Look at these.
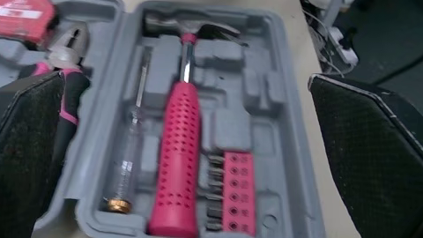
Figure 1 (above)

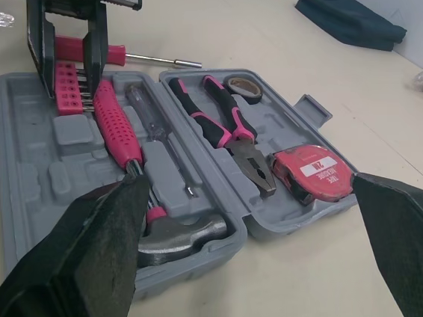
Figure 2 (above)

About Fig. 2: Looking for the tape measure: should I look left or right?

right

